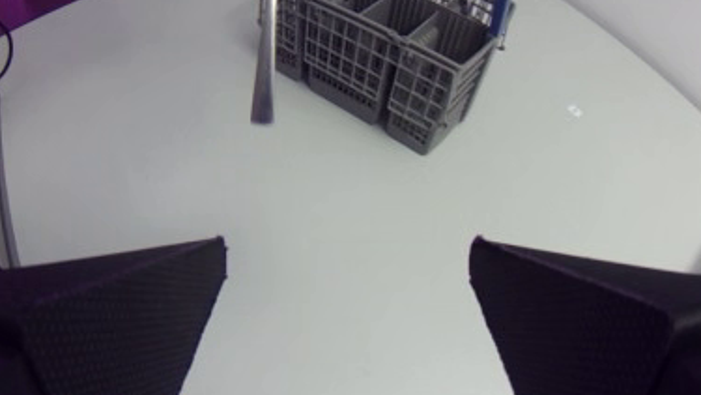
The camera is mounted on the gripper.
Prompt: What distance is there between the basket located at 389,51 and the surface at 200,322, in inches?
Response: Approx. 11.5 inches

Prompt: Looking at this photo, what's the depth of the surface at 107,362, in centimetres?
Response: Approx. 5.7 centimetres

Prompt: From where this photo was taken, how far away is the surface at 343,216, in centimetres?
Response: Approx. 36.8 centimetres

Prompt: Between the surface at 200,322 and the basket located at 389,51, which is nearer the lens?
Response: The surface at 200,322

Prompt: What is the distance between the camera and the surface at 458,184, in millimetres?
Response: Approx. 398 millimetres

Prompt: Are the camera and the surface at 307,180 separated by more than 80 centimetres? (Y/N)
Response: N

